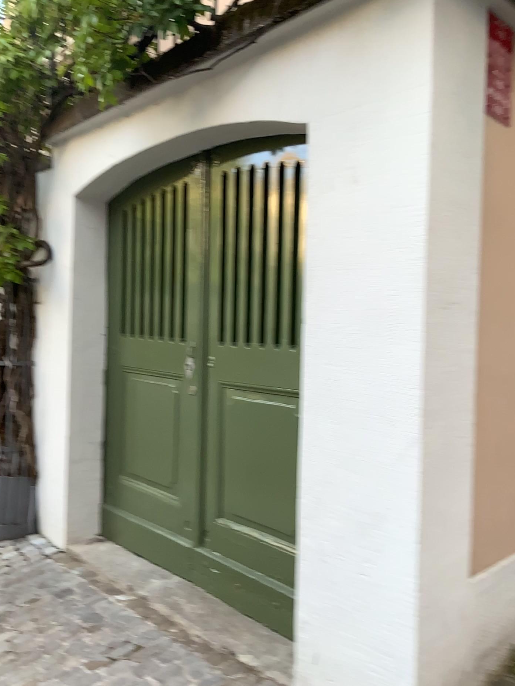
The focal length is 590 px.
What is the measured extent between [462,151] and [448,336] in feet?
1.64

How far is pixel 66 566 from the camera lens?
2.92 m

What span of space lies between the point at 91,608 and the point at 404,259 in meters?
1.95

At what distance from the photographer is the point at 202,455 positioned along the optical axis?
264cm

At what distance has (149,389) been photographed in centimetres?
298

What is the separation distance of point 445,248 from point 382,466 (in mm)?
623

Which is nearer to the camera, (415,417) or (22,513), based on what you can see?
(415,417)

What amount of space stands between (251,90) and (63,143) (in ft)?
5.05

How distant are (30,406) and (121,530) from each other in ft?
3.00

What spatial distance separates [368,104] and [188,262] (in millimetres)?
1241

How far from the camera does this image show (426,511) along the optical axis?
1.56 metres

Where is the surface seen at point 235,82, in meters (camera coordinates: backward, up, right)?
(-2.16, 0.96, -0.08)

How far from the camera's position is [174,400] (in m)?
2.81

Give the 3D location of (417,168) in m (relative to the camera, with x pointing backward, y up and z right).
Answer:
(-1.57, 0.46, 0.43)

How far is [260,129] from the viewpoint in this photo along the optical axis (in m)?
2.10

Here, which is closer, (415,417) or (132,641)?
(415,417)

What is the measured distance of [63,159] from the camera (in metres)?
3.24

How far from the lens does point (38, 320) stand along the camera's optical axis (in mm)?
3412

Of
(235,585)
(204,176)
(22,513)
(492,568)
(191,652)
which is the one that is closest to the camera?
(492,568)

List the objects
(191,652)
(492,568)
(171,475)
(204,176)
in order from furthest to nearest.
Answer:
(171,475)
(204,176)
(191,652)
(492,568)

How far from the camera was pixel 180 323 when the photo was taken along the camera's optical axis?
2.78m

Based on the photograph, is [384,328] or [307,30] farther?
[307,30]

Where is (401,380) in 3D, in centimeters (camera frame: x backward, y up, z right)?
(-162, -10, 39)
